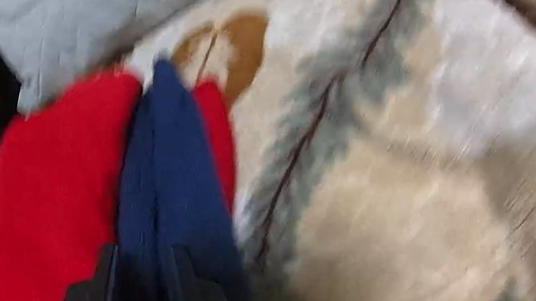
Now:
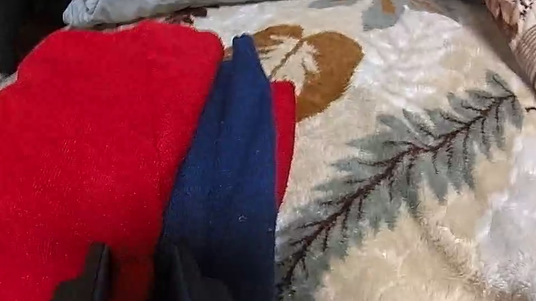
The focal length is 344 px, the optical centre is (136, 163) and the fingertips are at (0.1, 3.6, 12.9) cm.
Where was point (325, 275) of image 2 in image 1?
[299, 225]
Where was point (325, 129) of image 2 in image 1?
[257, 98]
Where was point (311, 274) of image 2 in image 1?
[285, 230]
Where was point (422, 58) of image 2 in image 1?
out of view
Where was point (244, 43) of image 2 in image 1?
[160, 63]
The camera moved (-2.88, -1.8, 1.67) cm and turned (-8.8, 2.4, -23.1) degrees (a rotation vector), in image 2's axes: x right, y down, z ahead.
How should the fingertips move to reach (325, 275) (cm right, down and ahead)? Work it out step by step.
Same point in image 1: (299, 225)
Lens distortion: too large to triangulate
Estimated depth ≈ 12.7 cm
Right of the camera ≈ 8.2 cm
Down from the camera ≈ 4.8 cm
From the fingertips = (right, down, depth) − fingertips = (8.2, 4.8, 12.7) − (0.1, 3.6, 12.9) = (8.1, 1.2, -0.2) cm
Would the fingertips close on that exact spot? no
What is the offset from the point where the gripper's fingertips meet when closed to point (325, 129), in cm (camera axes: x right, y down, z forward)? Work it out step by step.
Same point in image 1: (257, 98)
Lens distortion: too large to triangulate
Estimated depth ≈ 17.7 cm
Right of the camera ≈ 11.0 cm
Down from the camera ≈ -2.0 cm
From the fingertips = (right, down, depth) − fingertips = (11.0, -2.0, 17.7) − (0.1, 3.6, 12.9) = (10.9, -5.6, 4.8) cm
Would the fingertips close on that exact spot? no
